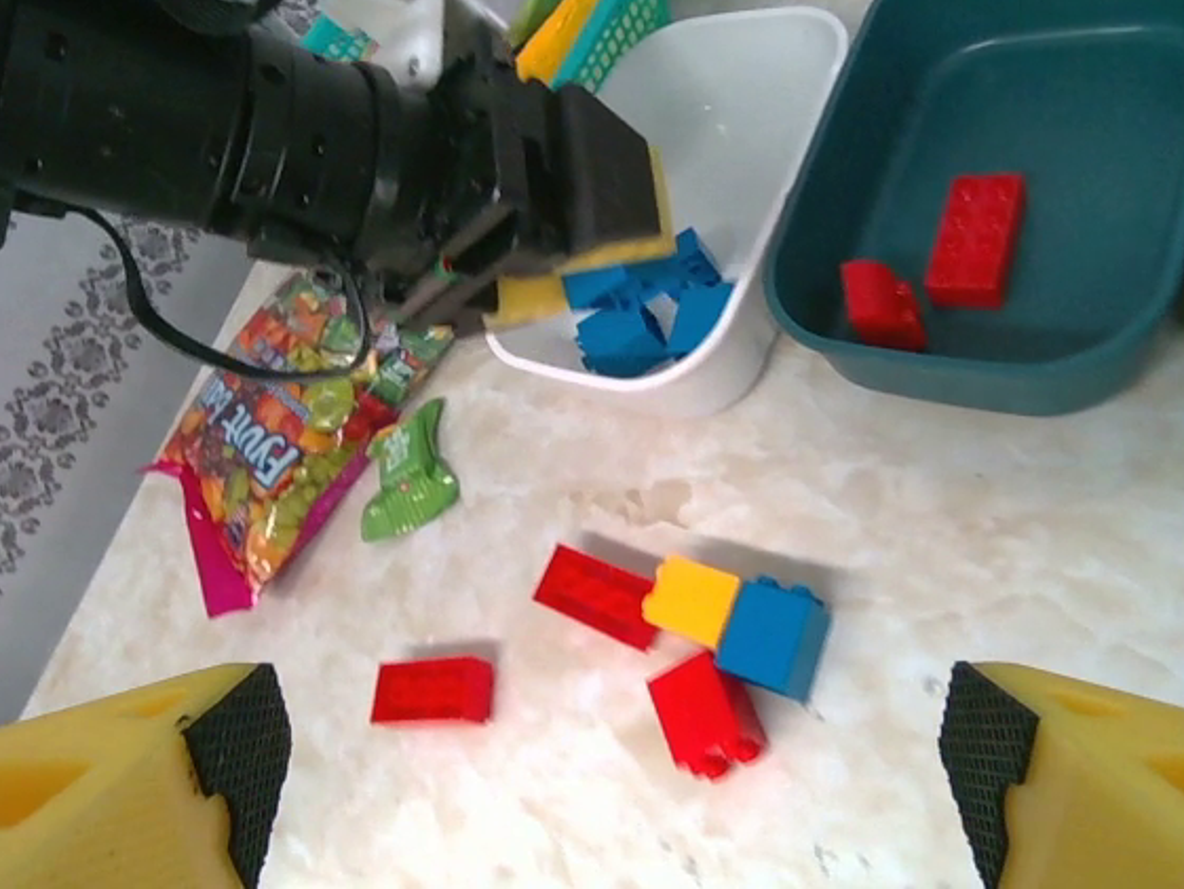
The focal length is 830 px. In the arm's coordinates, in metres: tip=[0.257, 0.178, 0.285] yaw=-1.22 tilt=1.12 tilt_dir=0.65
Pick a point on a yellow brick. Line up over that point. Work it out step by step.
Yellow brick: pixel (689, 602)
Going straight down, the gripper lands at: (1011, 861)
Offset right in the image ≈ -0.103 m
Offset up in the image ≈ 0.103 m
Image right, in the arm's axes = (cos(yaw), sin(yaw)) = (cos(-1.22), sin(-1.22)) = (0.344, -0.939)
Image up, in the arm's axes = (-sin(yaw), cos(yaw)) = (0.939, 0.344)
Move = offset right * image right + offset up * image up = -0.103 * (0.344, -0.939) + 0.103 * (0.939, 0.344) = (0.061, 0.132) m
New position = tip + move = (0.257, 0.178) + (0.061, 0.132) = (0.318, 0.310) m
Distance to move = sqrt(0.061^2 + 0.132^2) = 0.145 m
Already lined up (within 0.02 m)? 0.145 >= 0.02, so no
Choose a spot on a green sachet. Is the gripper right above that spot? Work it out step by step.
Green sachet: pixel (416, 482)
Going straight down, the gripper lands at: (1011, 861)
Offset right in the image ≈ -0.293 m
Offset up in the image ≈ 0.219 m
Image right, in the arm's axes = (cos(yaw), sin(yaw)) = (cos(-1.22), sin(-1.22)) = (0.344, -0.939)
Image up, in the arm's axes = (-sin(yaw), cos(yaw)) = (0.939, 0.344)
Move = offset right * image right + offset up * image up = -0.293 * (0.344, -0.939) + 0.219 * (0.939, 0.344) = (0.105, 0.350) m
New position = tip + move = (0.257, 0.178) + (0.105, 0.350) = (0.362, 0.528) m
Distance to move = sqrt(0.105^2 + 0.350^2) = 0.365 m
Lined up (within 0.02 m)? 0.365 >= 0.02, so no
